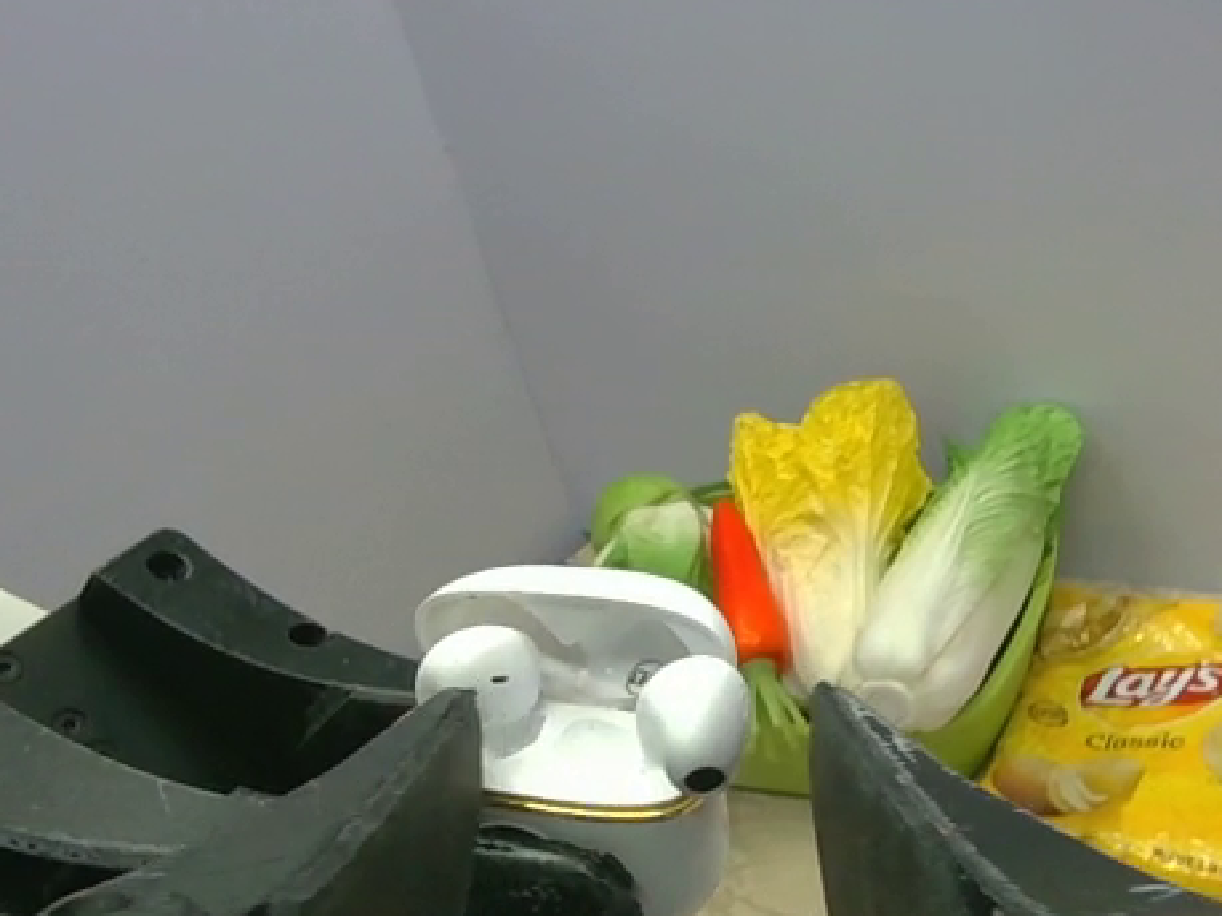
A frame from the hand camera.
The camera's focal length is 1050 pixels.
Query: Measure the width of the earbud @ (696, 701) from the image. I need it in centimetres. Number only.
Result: 1.6
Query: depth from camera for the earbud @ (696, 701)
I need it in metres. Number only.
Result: 0.141
